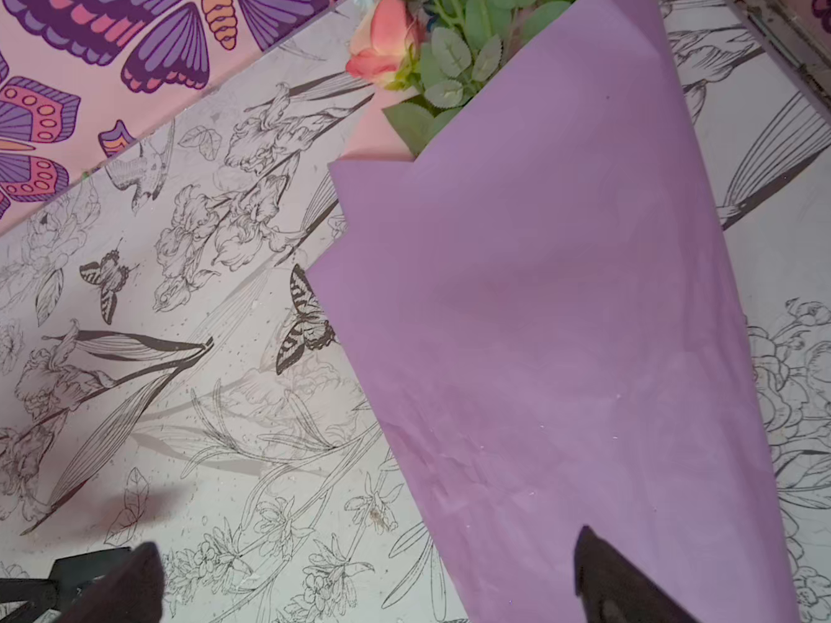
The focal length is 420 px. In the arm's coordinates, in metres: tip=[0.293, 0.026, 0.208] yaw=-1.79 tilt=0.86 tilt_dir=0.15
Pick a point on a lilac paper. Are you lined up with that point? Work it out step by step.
Lilac paper: pixel (525, 286)
Spot straight below the gripper: (480, 508)
Gap right in the picture ≈ 0.041 m
Gap up in the picture ≈ 0.124 m
Picture right, in the arm's axes = (cos(yaw), sin(yaw)) = (cos(-1.79), sin(-1.79)) = (-0.217, -0.976)
Picture up, in the arm's axes = (-sin(yaw), cos(yaw)) = (0.976, -0.217)
Move = gap right × picture right + gap up × picture up = 0.041 × (-0.217, -0.976) + 0.124 × (0.976, -0.217) = (0.112, -0.067) m
Target = tip + move = (0.293, 0.026) + (0.112, -0.067) = (0.405, -0.041) m
Length of the move = √(0.112² + (-0.067)²) = 0.131 m
Lined up (within 0.02 m)? 0.131 ≥ 0.02, so no
